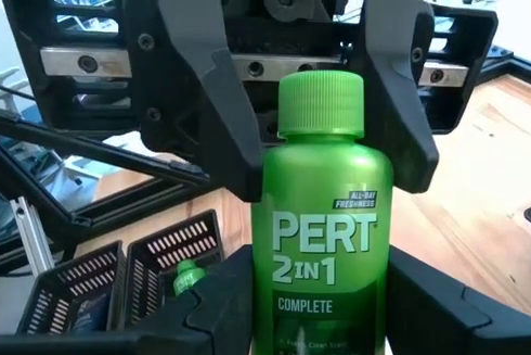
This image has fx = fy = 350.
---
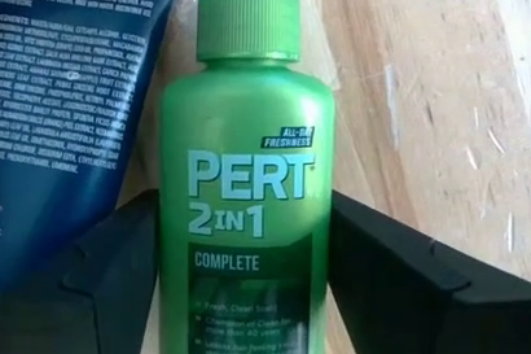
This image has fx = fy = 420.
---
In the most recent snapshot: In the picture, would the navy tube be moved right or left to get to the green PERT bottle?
Right.
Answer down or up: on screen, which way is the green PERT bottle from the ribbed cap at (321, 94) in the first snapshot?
Down.
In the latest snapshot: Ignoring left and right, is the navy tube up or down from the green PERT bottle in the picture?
Up.
